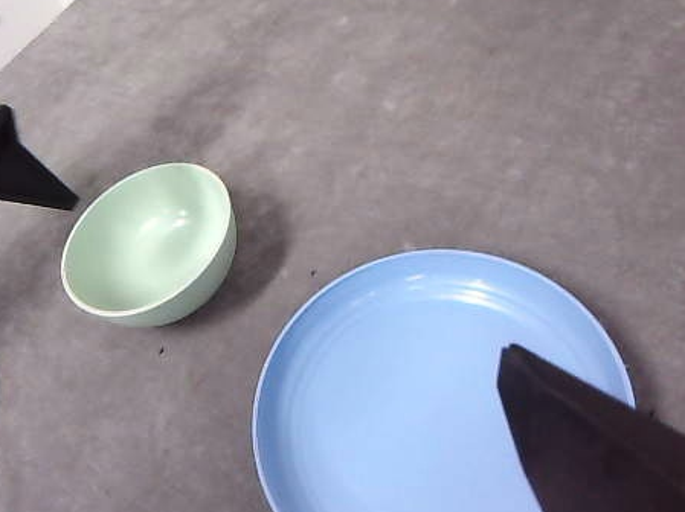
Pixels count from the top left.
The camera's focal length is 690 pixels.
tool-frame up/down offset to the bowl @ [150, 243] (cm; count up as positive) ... -16.1
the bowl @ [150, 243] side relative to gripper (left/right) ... left
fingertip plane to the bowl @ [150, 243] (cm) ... 40.7
